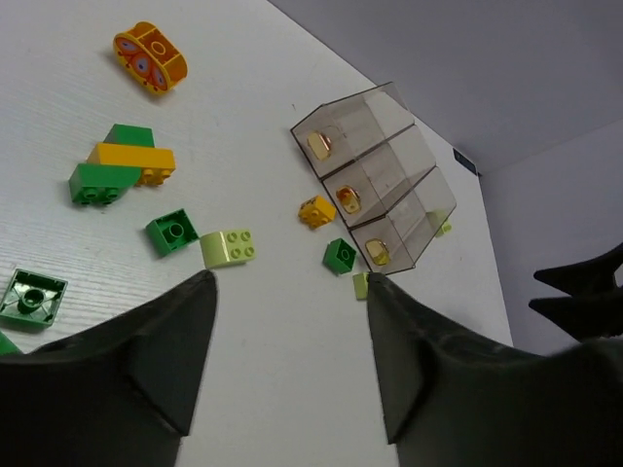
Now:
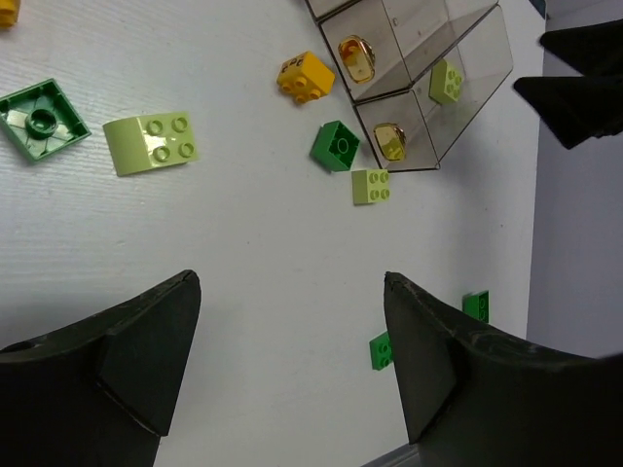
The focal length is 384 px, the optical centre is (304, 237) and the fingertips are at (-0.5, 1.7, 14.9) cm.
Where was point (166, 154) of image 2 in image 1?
[238, 253]
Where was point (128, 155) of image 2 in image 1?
[214, 254]
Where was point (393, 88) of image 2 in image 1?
[375, 215]
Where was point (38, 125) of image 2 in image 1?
[173, 233]
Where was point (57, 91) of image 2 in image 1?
[184, 215]
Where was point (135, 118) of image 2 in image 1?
[219, 232]
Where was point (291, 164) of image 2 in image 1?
[310, 268]
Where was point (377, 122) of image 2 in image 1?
[367, 239]
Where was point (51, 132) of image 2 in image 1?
[178, 237]
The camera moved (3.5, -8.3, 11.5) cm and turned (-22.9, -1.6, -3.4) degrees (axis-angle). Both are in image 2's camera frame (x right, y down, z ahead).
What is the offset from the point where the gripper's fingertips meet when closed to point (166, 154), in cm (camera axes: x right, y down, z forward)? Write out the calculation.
Same point in image 1: (238, 253)
Lens distortion: small
With the camera's turn undone = (238, 253) rotated by (22.9, 1.6, 3.4) degrees = (249, 90)
Shift in x = 249 - 166 = 83 px
Pixels from centre = 249 - 304 = -55 px
Depth = (focal length * move right - pixels from centre * move ahead) / shift = (384 * 3.5 - (-55) * 11.5) / 83 = (1344 - (-632.5)) / 83 = 1976.5 / 83 = 23.8 cm
Right of the camera = (x - centre x) * depth / focal length = (166 - 304) * 23.8 / 384 = -8.6 cm
Down from the camera = (y - centre y) * depth / focal length = (154 - 237) * 23.8 / 384 = -5.1 cm
Offset = (right, down, depth) - fingertips = (-8.6, -5.1, 23.8) - (-0.5, 1.7, 14.9) = (-8.1, -6.8, 8.9) cm
Would closing now pinch that exact spot? no
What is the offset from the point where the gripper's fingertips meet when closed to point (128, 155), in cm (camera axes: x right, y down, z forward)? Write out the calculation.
Same point in image 1: (214, 254)
Lens distortion: small
With the camera's turn undone = (214, 254) rotated by (22.9, 1.6, 3.4) degrees = (224, 89)
Shift in x = 224 - 128 = 96 px
Pixels from centre = 224 - 304 = -80 px
Depth = (focal length * move right - pixels from centre * move ahead) / shift = (384 * 3.5 - (-80) * 11.5) / 96 = (1344 - (-920)) / 96 = 2264 / 96 = 23.6 cm
Right of the camera = (x - centre x) * depth / focal length = (128 - 304) * 23.6 / 384 = -10.8 cm
Down from the camera = (y - centre y) * depth / focal length = (155 - 237) * 23.6 / 384 = -5.0 cm
Offset = (right, down, depth) - fingertips = (-10.8, -5.0, 23.6) - (-0.5, 1.7, 14.9) = (-10.3, -6.7, 8.7) cm
Would closing now pinch that exact spot? no
